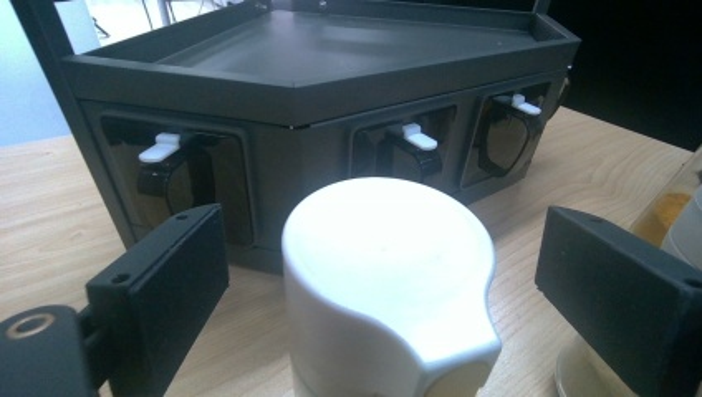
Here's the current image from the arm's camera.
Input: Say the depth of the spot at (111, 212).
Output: ~9.1 inches.
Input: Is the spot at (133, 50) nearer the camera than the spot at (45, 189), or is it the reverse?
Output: The spot at (133, 50).
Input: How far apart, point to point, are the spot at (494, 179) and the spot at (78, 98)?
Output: ~11.9 inches.
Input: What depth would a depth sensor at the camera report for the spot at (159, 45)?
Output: ~9.3 inches.
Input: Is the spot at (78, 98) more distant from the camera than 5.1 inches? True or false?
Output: True.
